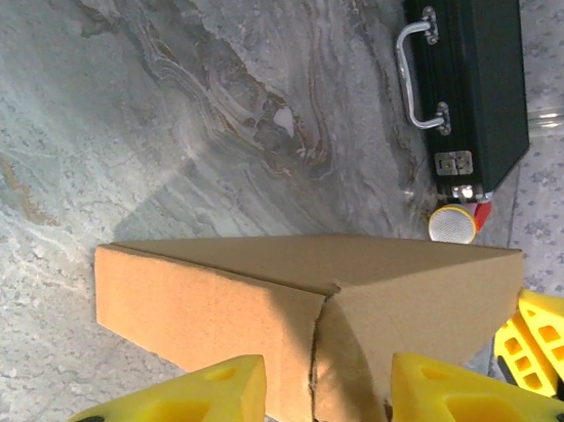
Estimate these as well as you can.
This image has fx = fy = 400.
Counting only the direction the gripper points, the black case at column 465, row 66 is ahead of the jaw tips by 36.4 cm.
In the gripper's frame, the black case sits relative to its pointing line, up or down, at 4.3 cm up.
Reaching the metal handle at column 421, row 27 means the fingers travel 9.4 cm right, 7.8 cm up and 37.2 cm forward.
The fingertips would draw level with the cardboard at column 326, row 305 after a forward move of 1.4 cm.
